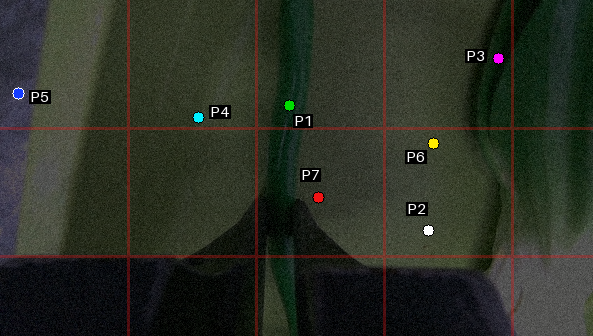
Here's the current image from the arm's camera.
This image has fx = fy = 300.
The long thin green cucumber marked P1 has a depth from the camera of 124 millimeters.
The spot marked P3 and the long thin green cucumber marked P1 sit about 92 millimeters from each other.
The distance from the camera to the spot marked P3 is 128 millimeters.
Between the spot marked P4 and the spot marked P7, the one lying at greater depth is the spot marked P7.
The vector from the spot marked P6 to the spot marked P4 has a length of 114 millimeters.
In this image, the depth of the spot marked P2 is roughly 176 millimeters.
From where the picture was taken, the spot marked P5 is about 116 millimeters away.
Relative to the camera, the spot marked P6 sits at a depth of 153 millimeters.
